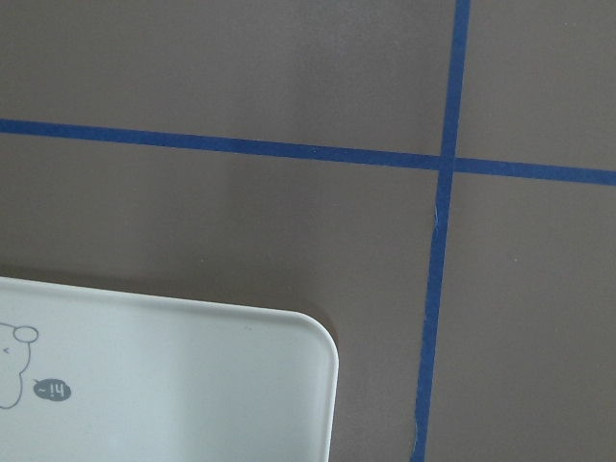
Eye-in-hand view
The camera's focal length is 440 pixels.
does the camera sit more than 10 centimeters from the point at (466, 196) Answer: Yes
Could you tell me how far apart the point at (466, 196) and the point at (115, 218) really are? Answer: Around 25.1 centimeters.
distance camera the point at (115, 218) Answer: 32.4 centimeters.
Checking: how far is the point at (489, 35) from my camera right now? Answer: That's 30.7 centimeters.
